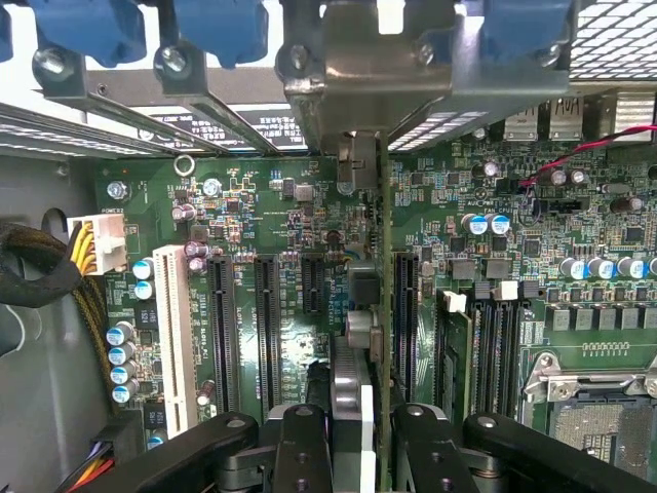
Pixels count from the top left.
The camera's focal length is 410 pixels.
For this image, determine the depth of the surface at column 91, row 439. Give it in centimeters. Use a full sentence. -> The distance between the lens and the surface at column 91, row 439 is 17.7 centimeters.
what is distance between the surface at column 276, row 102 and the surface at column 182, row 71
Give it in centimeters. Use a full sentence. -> The distance from the surface at column 276, row 102 to the surface at column 182, row 71 is 11.3 centimeters.
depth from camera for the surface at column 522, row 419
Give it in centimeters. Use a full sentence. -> The distance from the camera to the surface at column 522, row 419 is 19.0 centimeters.
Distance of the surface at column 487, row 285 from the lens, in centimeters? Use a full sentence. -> From where the picture was taken, the surface at column 487, row 285 is about 16.6 centimeters away.
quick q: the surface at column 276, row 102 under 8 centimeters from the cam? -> No.
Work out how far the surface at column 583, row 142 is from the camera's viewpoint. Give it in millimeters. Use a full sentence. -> The distance between the lens and the surface at column 583, row 142 is 162 millimeters.
